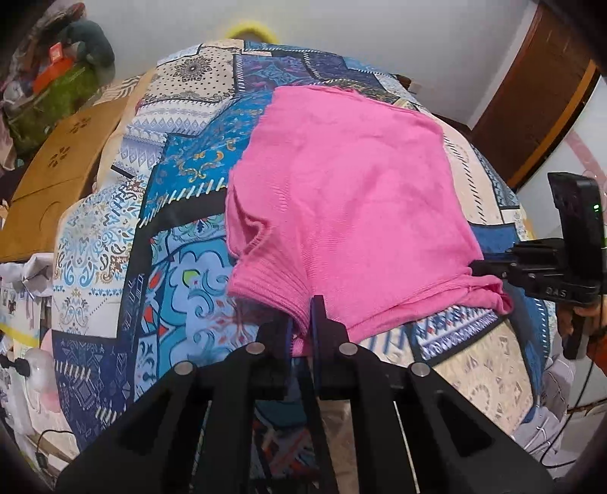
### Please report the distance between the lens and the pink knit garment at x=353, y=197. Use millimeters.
About 179 mm.

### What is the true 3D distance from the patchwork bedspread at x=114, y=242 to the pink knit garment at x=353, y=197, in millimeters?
About 249 mm.

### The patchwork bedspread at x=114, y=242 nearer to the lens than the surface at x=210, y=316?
No.

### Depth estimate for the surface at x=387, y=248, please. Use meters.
About 0.160 m.

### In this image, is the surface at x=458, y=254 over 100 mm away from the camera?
Yes.

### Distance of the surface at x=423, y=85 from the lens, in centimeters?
About 136.9 cm.

